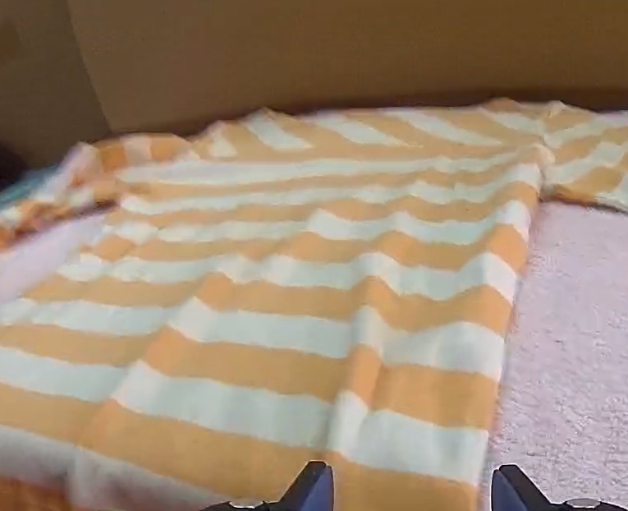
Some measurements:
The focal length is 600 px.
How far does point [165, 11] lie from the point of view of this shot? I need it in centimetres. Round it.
60 centimetres
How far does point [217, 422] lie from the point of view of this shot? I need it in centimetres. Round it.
22 centimetres
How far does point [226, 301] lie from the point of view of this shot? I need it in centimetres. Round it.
30 centimetres
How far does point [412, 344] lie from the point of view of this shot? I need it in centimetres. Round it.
24 centimetres
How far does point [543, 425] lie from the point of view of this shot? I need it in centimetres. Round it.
18 centimetres
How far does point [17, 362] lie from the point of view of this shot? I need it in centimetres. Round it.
30 centimetres
